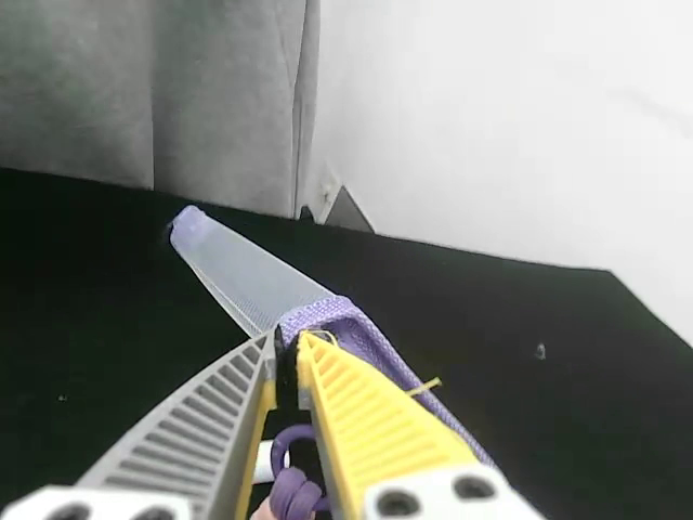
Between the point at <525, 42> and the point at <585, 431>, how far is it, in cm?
I'd say 80.4 cm.
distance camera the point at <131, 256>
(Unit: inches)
About 15.3 in.
